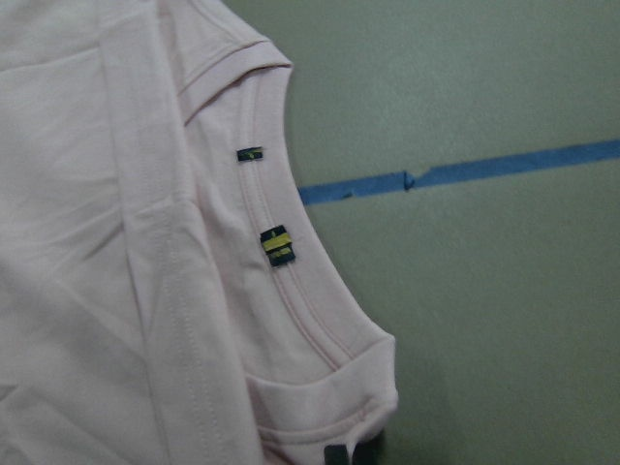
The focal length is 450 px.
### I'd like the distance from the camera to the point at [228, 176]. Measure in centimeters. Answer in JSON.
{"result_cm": 21.5}

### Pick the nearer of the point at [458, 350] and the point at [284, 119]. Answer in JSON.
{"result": "point at [458, 350]"}

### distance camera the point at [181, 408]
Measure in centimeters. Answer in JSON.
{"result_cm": 16.9}

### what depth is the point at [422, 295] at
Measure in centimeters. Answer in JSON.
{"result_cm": 18.6}

